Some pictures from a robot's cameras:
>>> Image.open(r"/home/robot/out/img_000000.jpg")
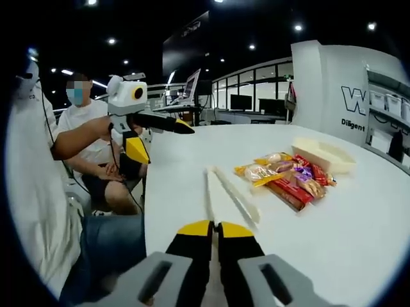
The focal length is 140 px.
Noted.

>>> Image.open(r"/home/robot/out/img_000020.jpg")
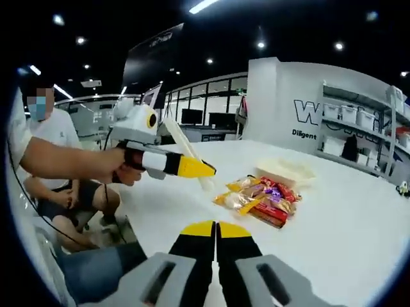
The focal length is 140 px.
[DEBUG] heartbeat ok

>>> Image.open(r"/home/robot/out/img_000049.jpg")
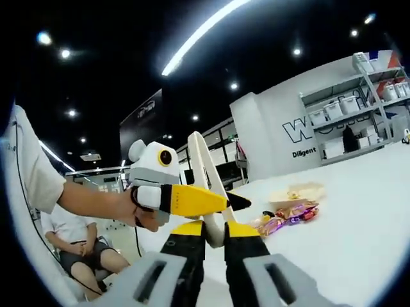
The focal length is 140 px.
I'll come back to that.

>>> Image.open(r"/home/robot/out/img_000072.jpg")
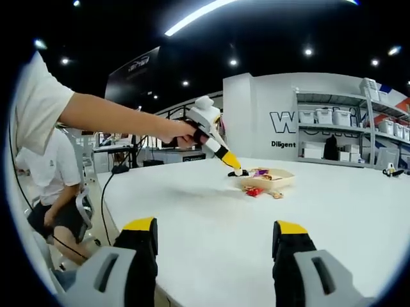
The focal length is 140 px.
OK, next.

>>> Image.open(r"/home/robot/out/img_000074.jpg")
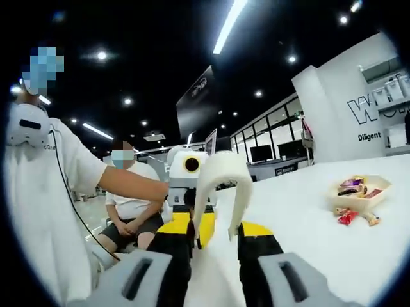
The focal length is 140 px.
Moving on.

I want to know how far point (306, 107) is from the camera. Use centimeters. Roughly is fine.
206
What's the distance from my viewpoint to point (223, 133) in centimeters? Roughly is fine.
565
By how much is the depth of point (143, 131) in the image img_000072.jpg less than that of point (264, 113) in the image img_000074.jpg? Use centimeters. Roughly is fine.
404
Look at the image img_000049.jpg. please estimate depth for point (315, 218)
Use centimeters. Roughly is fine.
21
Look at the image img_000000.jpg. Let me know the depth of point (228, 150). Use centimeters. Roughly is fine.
35
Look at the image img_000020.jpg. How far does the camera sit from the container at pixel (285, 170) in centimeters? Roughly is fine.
43
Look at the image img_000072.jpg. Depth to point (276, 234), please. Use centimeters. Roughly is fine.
9
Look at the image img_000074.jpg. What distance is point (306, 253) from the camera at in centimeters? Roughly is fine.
11
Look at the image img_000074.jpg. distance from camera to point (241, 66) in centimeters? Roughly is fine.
229
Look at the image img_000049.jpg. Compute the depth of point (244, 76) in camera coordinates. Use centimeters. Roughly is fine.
248
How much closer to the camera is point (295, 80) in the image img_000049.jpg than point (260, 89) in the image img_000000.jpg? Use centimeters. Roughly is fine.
154
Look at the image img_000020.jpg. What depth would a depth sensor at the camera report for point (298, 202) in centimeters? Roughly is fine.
25
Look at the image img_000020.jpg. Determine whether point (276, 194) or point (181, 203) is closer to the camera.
point (181, 203)
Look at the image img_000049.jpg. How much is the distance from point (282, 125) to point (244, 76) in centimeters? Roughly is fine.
133
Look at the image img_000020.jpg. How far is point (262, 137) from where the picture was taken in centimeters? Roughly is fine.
255
